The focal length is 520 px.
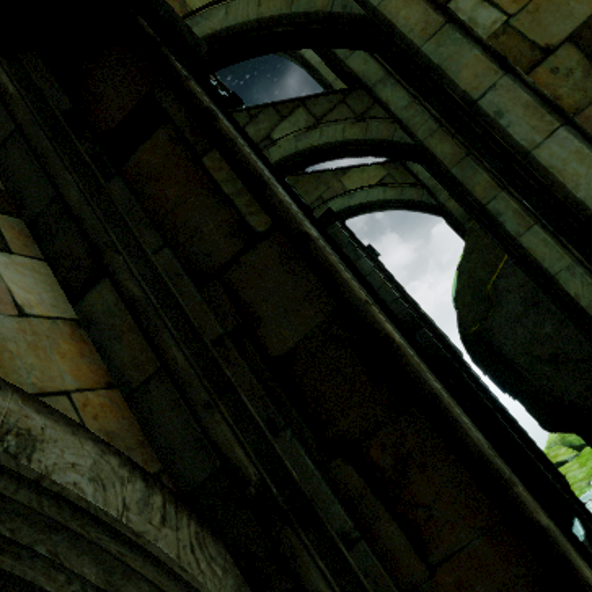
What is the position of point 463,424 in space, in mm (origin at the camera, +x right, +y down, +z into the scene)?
(590, 456, 1844)

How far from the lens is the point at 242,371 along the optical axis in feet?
7.13

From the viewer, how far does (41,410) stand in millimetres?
1682

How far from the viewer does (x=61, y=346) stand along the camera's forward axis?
208 centimetres

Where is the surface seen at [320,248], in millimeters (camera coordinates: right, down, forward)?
(97, -189, 2107)

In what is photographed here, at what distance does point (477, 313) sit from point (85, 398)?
39.3ft

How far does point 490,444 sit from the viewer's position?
226 centimetres

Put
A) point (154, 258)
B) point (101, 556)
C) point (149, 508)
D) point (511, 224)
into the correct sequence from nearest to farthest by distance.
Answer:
point (101, 556), point (149, 508), point (154, 258), point (511, 224)

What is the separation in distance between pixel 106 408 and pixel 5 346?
1.44ft

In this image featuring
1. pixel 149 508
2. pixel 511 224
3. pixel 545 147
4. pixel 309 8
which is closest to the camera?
pixel 149 508

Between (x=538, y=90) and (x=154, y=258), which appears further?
(x=538, y=90)

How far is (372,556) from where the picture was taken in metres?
1.91

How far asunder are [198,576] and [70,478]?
535mm

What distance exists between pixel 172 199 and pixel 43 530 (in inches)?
58.6

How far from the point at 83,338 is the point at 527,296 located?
1142 cm

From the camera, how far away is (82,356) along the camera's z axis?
7.04 feet

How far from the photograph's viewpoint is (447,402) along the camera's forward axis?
6.16 feet

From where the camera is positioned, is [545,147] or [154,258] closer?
[154,258]

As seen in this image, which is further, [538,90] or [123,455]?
[538,90]

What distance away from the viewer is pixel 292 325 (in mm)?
2156

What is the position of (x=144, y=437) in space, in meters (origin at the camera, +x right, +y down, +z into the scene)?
(-0.61, 0.58, 2.10)

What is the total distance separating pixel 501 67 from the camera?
231 inches

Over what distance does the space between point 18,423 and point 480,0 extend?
6.59 m
